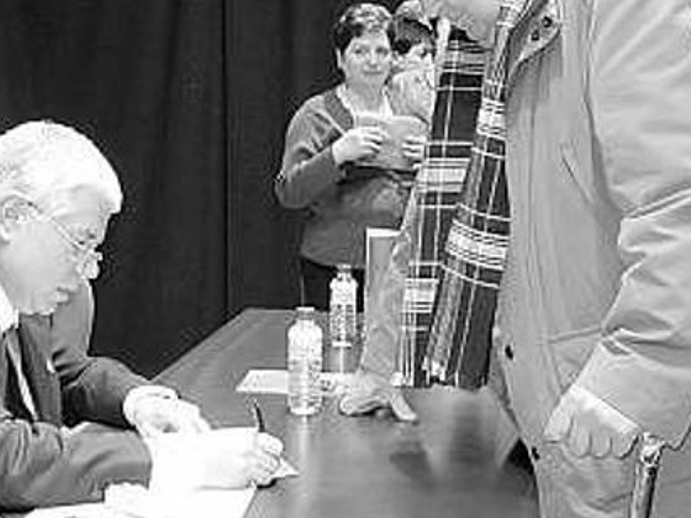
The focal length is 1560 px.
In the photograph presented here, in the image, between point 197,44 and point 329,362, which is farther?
point 197,44

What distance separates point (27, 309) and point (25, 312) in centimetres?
3

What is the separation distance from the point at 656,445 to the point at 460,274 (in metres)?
0.40

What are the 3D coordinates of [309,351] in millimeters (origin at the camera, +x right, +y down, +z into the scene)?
(-58, 147, 2491)

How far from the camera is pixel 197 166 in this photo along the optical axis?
244 inches

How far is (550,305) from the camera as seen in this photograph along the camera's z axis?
1744 mm

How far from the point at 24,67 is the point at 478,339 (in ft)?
15.5

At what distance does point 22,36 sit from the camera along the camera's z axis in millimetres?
6296

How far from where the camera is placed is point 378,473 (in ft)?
6.94

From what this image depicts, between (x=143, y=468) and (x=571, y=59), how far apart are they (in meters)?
0.75

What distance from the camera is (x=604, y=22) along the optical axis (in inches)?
66.1

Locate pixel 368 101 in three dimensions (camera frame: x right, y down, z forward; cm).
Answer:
(6, -39, 390)

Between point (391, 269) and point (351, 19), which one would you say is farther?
point (351, 19)

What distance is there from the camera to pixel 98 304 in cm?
636

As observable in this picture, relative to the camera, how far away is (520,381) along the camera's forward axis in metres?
1.78

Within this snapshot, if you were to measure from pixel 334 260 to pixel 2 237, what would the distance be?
177 centimetres

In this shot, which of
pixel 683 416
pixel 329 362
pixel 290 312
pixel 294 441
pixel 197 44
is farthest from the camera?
pixel 197 44

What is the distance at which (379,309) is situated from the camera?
2.50 m

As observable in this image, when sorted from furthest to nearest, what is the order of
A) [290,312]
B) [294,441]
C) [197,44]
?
[197,44] > [290,312] > [294,441]

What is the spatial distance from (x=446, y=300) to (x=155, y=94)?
4.44m

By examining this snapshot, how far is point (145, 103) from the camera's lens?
6.25 meters

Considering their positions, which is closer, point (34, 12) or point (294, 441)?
point (294, 441)

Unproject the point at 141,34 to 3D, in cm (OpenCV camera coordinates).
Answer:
(-81, -90, 623)
